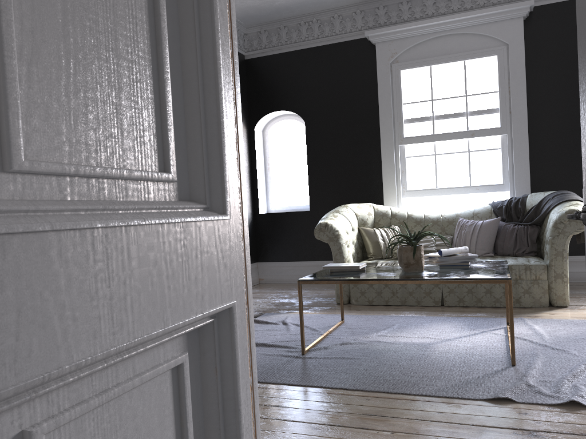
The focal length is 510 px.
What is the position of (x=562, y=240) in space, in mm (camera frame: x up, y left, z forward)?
(-108, -2574, 4850)

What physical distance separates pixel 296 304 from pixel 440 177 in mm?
2679

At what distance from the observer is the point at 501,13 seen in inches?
248

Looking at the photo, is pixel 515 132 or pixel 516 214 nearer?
pixel 516 214

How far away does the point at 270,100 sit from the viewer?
768cm

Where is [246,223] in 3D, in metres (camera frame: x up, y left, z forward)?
(0.01, 0.09, 1.03)

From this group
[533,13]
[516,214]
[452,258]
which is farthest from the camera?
[533,13]

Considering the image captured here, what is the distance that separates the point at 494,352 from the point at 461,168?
3684mm

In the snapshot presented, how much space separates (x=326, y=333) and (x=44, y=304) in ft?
12.5

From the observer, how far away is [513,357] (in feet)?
10.6

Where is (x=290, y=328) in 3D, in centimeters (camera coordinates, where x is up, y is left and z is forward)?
(-90, 2, 457)

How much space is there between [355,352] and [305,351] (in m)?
0.37

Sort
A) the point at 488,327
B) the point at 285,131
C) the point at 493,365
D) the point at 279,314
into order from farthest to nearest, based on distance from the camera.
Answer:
the point at 285,131 > the point at 279,314 > the point at 488,327 > the point at 493,365

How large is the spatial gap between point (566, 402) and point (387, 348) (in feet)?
4.59

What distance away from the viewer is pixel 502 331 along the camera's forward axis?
4.08m

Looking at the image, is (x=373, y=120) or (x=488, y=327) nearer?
(x=488, y=327)

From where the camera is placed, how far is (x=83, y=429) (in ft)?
2.15

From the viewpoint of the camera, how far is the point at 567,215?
1652mm

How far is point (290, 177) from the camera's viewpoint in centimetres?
799

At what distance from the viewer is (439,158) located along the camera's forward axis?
22.3ft

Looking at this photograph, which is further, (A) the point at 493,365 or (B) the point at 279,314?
(B) the point at 279,314

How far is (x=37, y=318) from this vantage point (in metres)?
0.55

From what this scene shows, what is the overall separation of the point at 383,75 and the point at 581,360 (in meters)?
4.75
